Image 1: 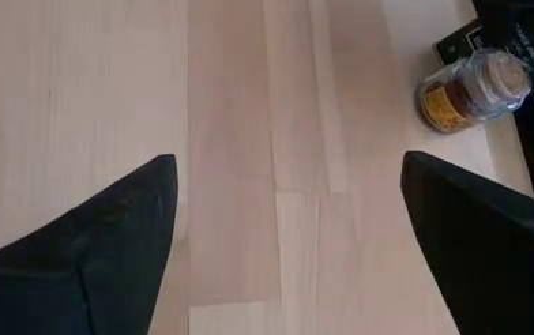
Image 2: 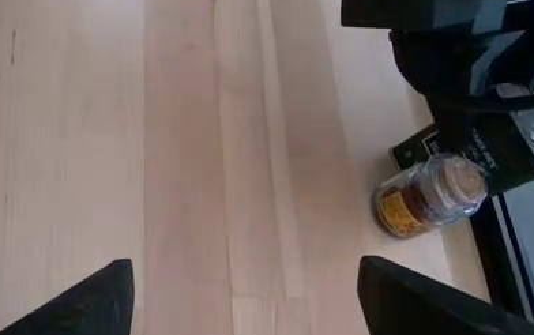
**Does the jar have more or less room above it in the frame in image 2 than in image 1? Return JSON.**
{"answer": "more"}

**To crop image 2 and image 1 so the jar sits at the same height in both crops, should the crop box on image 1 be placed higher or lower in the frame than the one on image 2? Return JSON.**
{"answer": "higher"}

